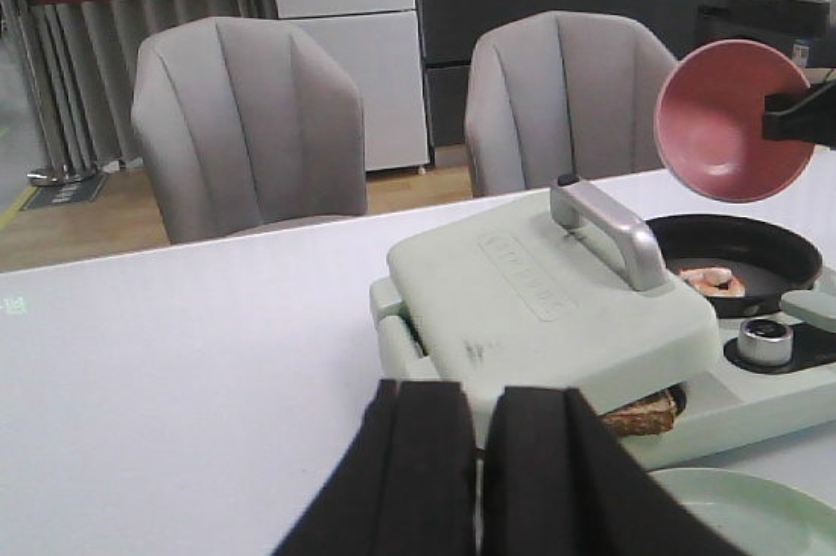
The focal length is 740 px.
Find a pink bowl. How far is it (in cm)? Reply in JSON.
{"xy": [713, 146], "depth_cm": 60.7}
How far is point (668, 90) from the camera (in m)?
0.607
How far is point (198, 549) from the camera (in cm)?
45.5
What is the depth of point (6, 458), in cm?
54.6
